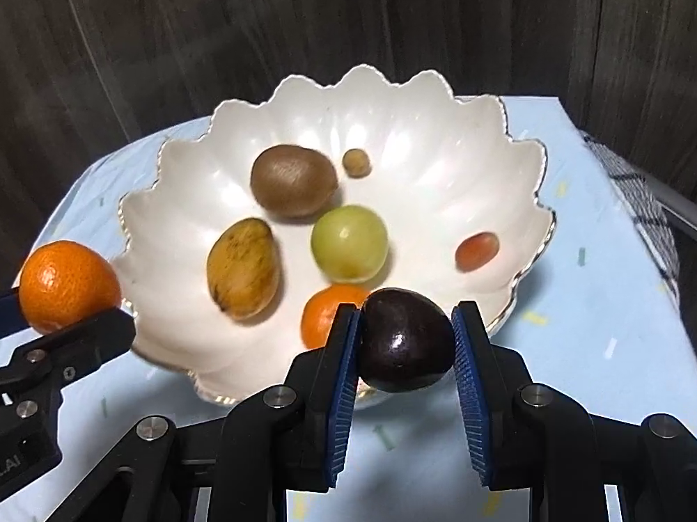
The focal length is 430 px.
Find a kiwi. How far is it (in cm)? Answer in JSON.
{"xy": [294, 182], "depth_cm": 28.7}
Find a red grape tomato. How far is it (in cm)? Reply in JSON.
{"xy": [477, 251], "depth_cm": 25.0}
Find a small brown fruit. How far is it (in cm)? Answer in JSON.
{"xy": [356, 161], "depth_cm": 33.3}
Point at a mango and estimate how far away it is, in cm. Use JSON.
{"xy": [245, 276], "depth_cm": 23.6}
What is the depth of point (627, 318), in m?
0.227
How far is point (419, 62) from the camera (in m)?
0.640
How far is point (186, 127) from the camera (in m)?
0.450
